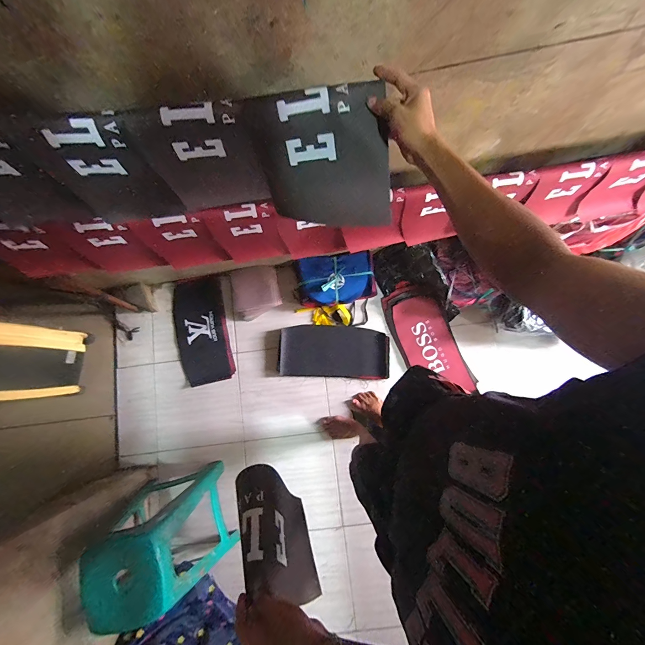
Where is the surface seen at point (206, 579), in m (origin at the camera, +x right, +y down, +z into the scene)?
(-0.460, 1.018, 1.227)

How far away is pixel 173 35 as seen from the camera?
45.8cm

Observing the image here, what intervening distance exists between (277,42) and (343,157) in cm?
19.3

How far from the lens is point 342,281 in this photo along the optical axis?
1.350 metres

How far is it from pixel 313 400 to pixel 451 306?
0.711 metres

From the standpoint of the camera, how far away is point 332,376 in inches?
53.89

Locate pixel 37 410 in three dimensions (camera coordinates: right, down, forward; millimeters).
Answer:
(-1197, 370, 1304)

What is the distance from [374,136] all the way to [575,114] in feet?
1.626

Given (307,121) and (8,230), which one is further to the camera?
(8,230)

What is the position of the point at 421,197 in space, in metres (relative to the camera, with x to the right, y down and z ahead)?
(0.269, -0.342, 0.847)

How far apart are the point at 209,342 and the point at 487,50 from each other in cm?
132.6

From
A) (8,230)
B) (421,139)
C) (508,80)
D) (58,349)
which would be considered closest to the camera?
(421,139)

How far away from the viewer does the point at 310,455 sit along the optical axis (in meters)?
1.335

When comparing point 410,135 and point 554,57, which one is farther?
point 554,57

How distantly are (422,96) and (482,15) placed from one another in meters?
0.171

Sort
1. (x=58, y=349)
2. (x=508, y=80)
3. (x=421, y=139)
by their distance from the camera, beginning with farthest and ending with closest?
(x=58, y=349) > (x=508, y=80) > (x=421, y=139)

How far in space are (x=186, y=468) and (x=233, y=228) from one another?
1.043 metres

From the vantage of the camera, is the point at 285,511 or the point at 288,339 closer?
the point at 285,511

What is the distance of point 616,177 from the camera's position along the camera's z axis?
79.9 centimetres

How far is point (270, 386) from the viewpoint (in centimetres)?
138.0

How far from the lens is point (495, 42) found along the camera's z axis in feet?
1.634

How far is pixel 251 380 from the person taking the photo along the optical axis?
4.588ft

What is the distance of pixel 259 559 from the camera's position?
19.16 inches
